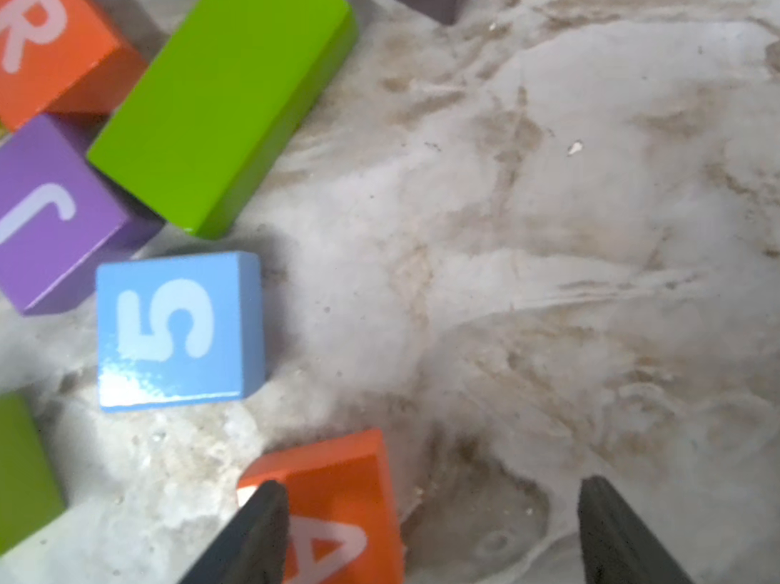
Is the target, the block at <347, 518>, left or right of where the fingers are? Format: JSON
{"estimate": "left"}
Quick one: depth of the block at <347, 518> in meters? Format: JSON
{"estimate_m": 0.098}
